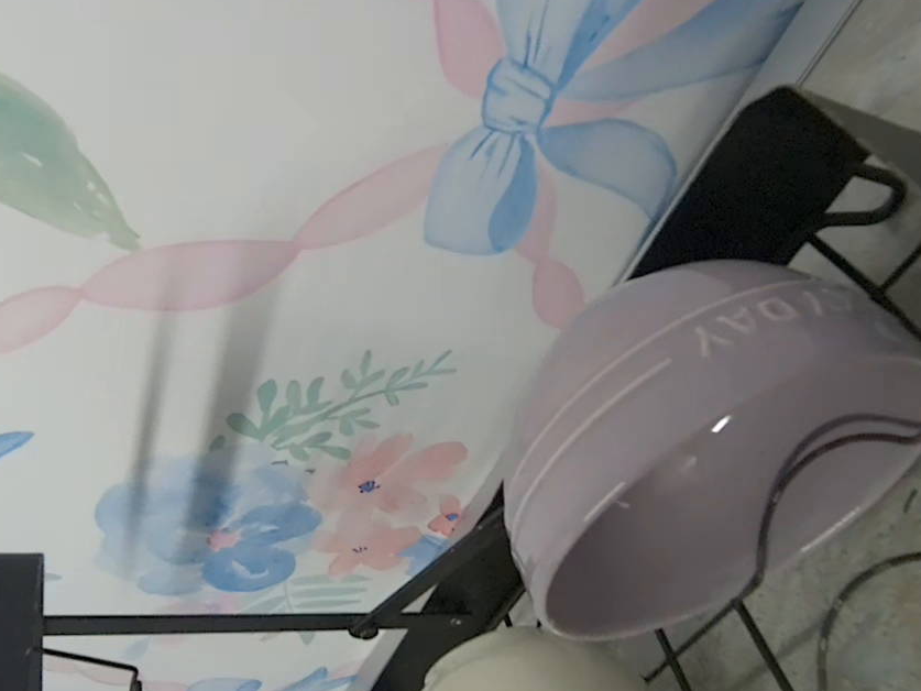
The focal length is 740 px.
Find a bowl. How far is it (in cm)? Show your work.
Position in the image: (728, 359)
Opposite edges: (523, 577), (844, 285)
Apparent size = √((844 − 523)² + (577 − 285)²) = 434 px
True size ≈ 10.0 cm
Depth = focal length × true size / apparent size = 740 × 10.0 / 434 = 17.1 cm
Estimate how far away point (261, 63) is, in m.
0.26
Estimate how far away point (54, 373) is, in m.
0.34
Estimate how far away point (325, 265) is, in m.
0.33
